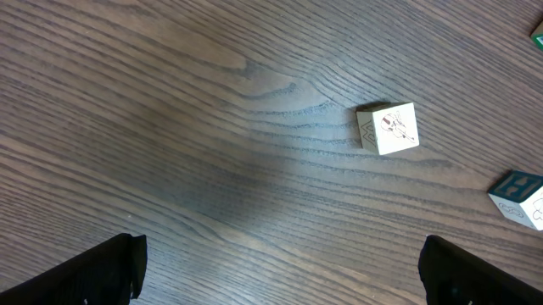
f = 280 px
Depth to pixel x=387, y=238, please.
0.235m
Tell me how far into the scene pixel x=243, y=206 sits, measured from the camera.
0.218m
Compute the depth of pixel x=326, y=102 in camera coordinates.
0.212m
Is pixel x=303, y=158 nearer than 0.4m to the camera or not? (Y/N)
Y
What depth would a depth sensor at the camera report for pixel x=53, y=127?
0.196m
Given pixel x=407, y=277 and pixel x=13, y=89, return the one farther from the camera.
pixel x=407, y=277
